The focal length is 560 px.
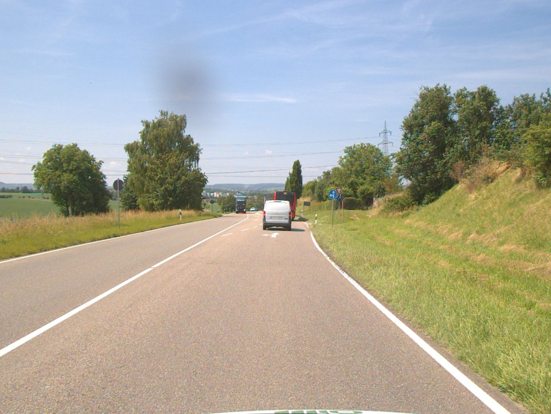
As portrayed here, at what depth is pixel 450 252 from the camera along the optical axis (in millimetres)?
17504

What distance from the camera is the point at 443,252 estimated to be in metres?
17.7

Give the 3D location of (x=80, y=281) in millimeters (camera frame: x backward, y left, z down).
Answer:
(-10925, 3788, 1382)

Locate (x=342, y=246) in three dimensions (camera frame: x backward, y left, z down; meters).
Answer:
(-19.74, -2.40, 1.33)

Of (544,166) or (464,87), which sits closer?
(544,166)

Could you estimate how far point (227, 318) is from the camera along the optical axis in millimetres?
7646

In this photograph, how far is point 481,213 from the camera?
20325 millimetres

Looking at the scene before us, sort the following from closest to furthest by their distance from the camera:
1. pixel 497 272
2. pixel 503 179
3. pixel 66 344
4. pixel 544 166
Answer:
pixel 66 344, pixel 497 272, pixel 544 166, pixel 503 179

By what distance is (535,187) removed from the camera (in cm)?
1884

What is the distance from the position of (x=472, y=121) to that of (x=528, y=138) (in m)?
33.3

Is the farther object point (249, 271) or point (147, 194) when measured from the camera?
point (147, 194)

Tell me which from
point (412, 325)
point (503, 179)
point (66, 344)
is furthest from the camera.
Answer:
point (503, 179)

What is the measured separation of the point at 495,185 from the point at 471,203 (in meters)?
1.26

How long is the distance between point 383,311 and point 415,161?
152 feet

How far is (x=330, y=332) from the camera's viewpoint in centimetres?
674

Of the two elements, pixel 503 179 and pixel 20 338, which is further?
pixel 503 179

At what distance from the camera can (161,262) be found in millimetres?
14921

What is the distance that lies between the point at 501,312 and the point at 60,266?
10.3 metres

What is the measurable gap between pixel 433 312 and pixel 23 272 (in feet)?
29.9

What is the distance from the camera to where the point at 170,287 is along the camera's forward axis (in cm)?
1039

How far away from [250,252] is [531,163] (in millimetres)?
9976

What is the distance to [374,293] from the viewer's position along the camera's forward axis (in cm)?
998

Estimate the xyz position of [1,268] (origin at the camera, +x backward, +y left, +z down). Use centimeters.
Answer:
(-1287, 627, 135)
